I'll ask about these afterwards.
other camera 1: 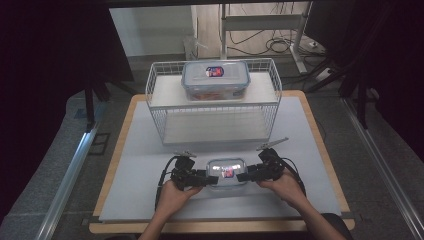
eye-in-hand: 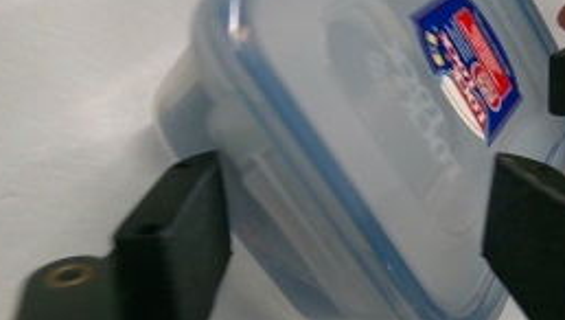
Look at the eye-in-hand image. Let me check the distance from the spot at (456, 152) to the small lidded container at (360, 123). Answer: Approx. 4.1 cm
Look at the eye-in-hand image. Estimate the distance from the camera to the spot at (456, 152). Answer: Approx. 11.9 cm
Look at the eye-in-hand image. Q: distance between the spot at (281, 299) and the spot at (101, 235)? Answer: Approx. 4.9 cm
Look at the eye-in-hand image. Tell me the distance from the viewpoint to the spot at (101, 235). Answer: Approx. 11.6 cm
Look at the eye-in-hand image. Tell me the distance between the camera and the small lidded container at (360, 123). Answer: Approx. 9.2 cm
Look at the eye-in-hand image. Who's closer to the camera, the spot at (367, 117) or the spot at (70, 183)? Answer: The spot at (367, 117)
